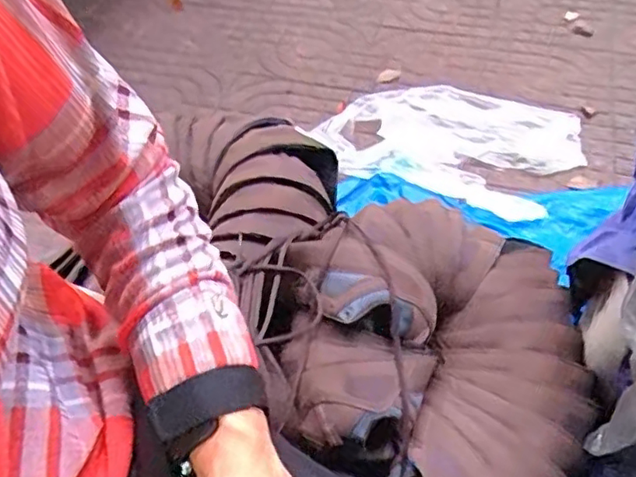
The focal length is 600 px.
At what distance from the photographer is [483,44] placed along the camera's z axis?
1.351 metres

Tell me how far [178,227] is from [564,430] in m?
0.481

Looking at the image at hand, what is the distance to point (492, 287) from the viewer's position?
28.23 inches

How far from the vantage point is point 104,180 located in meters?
0.299

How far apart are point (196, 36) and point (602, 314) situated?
1.058 meters

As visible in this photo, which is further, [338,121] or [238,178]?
[338,121]

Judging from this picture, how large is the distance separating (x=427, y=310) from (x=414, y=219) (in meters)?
0.113

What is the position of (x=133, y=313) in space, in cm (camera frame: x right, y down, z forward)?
(-9.6, 3.9, 30.9)

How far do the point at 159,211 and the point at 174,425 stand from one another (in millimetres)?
110

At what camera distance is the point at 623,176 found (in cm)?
107.0

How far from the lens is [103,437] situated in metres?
0.327

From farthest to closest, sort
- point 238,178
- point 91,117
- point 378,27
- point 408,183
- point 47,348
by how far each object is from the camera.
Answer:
point 378,27 > point 408,183 > point 238,178 > point 47,348 > point 91,117

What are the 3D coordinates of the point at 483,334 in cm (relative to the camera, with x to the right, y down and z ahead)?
(18.6, 10.8, 68.0)

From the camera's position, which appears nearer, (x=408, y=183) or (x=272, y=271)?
(x=272, y=271)

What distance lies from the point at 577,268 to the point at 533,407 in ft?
0.642

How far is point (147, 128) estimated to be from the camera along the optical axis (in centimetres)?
31.5

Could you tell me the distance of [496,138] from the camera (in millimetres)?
1089

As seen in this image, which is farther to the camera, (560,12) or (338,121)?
(560,12)

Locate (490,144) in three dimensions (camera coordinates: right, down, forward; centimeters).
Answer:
(30.7, -16.8, 108.1)

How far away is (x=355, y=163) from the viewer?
1058 millimetres

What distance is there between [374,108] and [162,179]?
0.870 metres

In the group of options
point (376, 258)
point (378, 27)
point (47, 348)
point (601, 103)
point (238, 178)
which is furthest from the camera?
point (378, 27)

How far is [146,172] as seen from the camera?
31.5 centimetres
